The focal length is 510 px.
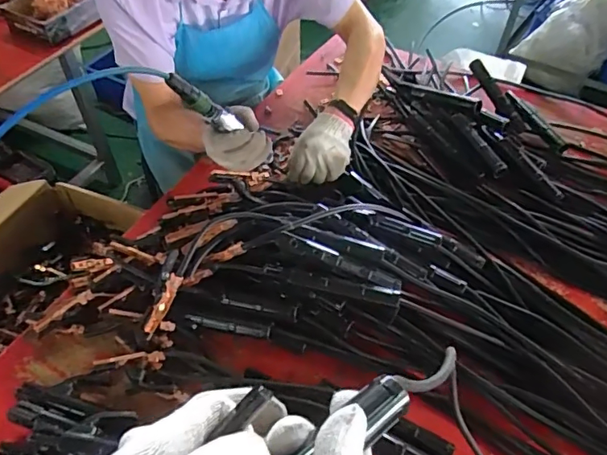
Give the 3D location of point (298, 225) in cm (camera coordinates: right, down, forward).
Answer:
(-0.8, -0.3, 74.3)

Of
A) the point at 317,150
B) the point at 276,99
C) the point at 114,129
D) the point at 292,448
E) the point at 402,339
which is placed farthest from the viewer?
the point at 114,129

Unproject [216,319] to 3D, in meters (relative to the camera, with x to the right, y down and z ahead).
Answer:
(-0.131, 0.138, 0.758)

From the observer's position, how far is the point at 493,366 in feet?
2.387

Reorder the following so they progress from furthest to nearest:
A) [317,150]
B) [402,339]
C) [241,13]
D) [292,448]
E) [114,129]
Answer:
[114,129]
[241,13]
[317,150]
[402,339]
[292,448]

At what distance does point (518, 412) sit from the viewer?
698 mm

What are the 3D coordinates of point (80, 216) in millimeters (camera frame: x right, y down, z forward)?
(-531, -26, 1208)

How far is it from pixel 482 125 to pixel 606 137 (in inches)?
12.33

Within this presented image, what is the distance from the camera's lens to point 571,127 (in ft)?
3.596

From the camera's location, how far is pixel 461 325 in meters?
0.747

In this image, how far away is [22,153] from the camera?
2127 mm

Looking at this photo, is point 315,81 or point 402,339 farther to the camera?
point 315,81

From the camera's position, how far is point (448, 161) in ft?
3.247

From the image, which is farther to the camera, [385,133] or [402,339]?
[385,133]

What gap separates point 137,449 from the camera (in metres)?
0.251

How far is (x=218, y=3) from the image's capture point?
0.983 meters

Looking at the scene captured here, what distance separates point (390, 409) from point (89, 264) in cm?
68.8

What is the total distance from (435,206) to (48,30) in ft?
3.617

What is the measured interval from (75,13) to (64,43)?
88 mm

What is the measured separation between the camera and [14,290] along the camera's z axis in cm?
111.5

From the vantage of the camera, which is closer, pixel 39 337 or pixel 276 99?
pixel 39 337

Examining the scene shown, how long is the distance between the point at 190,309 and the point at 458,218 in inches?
19.64

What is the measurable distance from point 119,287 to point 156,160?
473mm
